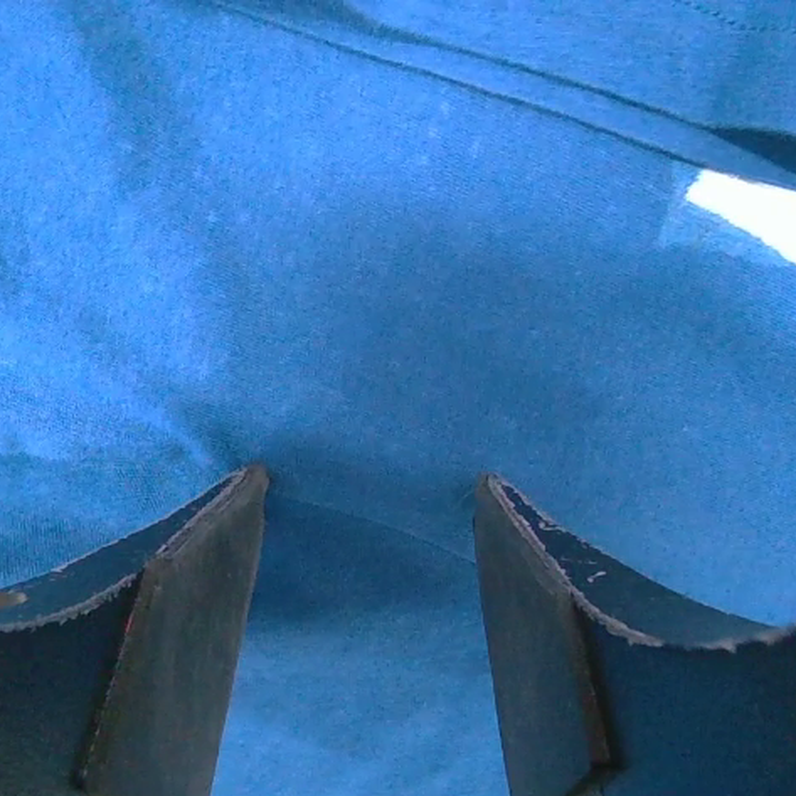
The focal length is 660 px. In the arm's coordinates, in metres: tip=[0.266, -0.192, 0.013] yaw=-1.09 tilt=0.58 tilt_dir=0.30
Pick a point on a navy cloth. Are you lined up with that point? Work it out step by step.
Navy cloth: at (384, 251)
Where the gripper would land: (364, 482)
Error right in the image ≈ 0.004 m
Error up in the image ≈ 0.052 m
Image right, in the arm's axes = (cos(yaw), sin(yaw)) = (cos(-1.09), sin(-1.09)) = (0.462, -0.887)
Image up, in the arm's axes = (-sin(yaw), cos(yaw)) = (0.887, 0.462)
Move = error right · image right + error up · image up = 0.004 · (0.462, -0.887) + 0.052 · (0.887, 0.462) = (0.048, 0.020) m
Goal = tip + move = (0.266, -0.192) + (0.048, 0.020) = (0.314, -0.172) m
Distance to move = √(0.048² + 0.020²) = 0.052 m
Lined up (within 0.02 m)? 0.052 ≥ 0.02, so no
